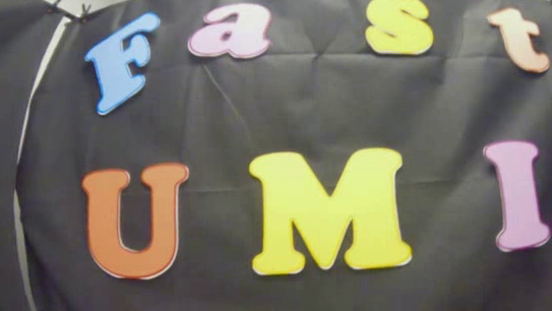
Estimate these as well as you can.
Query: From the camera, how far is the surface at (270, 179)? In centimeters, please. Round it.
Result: About 72 centimeters from the camera.
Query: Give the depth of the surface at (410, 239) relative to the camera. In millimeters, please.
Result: Looks like 630 millimeters.
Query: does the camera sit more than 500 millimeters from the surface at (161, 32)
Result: Yes
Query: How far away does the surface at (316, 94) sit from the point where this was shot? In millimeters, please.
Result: Roughly 772 millimeters.
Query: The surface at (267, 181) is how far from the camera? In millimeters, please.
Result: 723 millimeters or so.
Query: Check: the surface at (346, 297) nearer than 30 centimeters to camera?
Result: No
